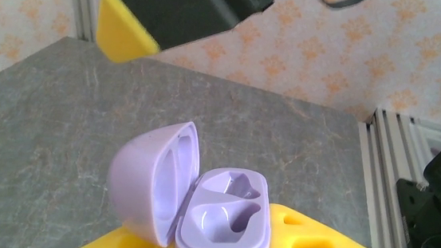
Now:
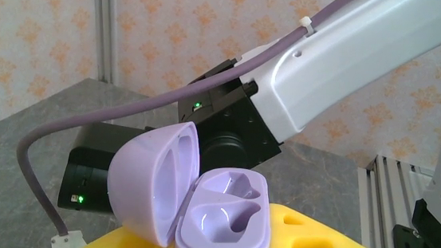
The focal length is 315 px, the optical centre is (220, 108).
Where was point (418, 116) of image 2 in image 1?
[421, 66]
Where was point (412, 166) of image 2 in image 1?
[412, 118]
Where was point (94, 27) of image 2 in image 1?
out of view
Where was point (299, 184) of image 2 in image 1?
[300, 142]
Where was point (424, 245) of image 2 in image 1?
[434, 199]
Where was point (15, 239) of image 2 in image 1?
[2, 216]
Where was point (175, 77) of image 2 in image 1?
hidden
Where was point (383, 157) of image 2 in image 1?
[383, 110]
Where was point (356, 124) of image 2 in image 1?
[357, 77]
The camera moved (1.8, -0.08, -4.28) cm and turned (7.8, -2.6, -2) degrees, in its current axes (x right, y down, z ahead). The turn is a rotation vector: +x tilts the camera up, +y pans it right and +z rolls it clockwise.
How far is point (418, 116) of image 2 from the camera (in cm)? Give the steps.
In image 1: (421, 66)
Lens distortion: small
With the camera's turn undone = (421, 66) rotated by (-7.8, 2.6, 2) degrees = (441, 116)
Disparity in x = 441 - 418 = 23 px
Pixels from centre = 441 - 220 = 221 px
Depth = (focal length · move right - pixels from centre · move ahead) / disparity = (315 · 1.8 - 221 · (-4.28)) / 23 = (567 - (-945.88)) / 23 = 1512.88 / 23 = 65.8 cm
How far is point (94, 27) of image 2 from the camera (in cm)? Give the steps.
In image 1: out of view, so can't triangulate
Depth ≈ 80.6 cm
